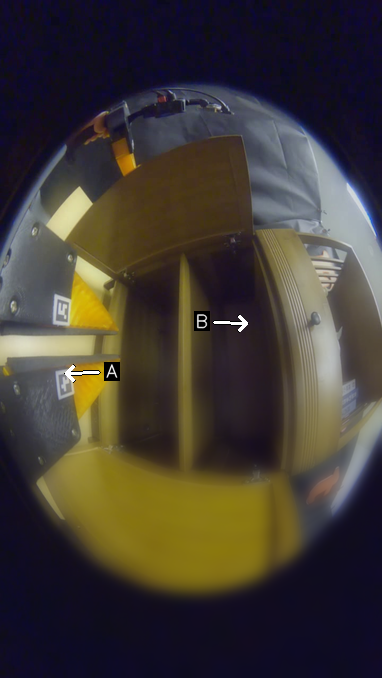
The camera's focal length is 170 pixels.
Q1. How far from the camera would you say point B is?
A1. about 63.3 cm

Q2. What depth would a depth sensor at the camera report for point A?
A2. about 6.2 cm

